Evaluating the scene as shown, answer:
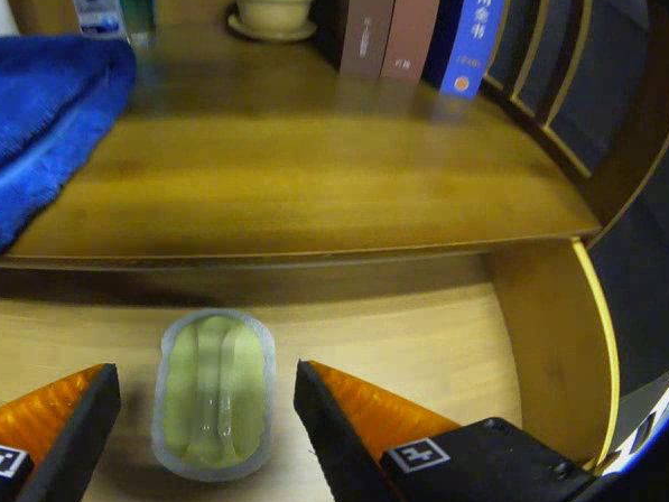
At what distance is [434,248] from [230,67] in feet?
0.71

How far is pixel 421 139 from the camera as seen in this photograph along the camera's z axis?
0.23 m

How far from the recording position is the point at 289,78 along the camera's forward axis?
0.25 metres

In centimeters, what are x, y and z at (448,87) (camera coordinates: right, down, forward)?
(11.3, -15.5, 28.5)

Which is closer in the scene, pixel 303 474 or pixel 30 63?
pixel 30 63

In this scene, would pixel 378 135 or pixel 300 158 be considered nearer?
pixel 300 158

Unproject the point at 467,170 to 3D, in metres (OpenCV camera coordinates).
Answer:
(0.088, -0.054, 0.218)

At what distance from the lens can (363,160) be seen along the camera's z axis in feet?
0.66

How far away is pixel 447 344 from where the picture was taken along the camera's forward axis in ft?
0.92

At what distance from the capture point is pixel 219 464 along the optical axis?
17.8 centimetres

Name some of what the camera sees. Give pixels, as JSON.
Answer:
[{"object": "clear container", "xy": [213, 394]}]

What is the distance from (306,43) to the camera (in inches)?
11.98

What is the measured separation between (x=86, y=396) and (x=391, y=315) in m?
0.23

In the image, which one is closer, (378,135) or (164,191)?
(164,191)

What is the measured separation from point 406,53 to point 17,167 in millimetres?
295

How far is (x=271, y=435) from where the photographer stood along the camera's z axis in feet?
0.68

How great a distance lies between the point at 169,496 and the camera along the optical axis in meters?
0.17

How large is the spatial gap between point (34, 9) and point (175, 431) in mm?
502
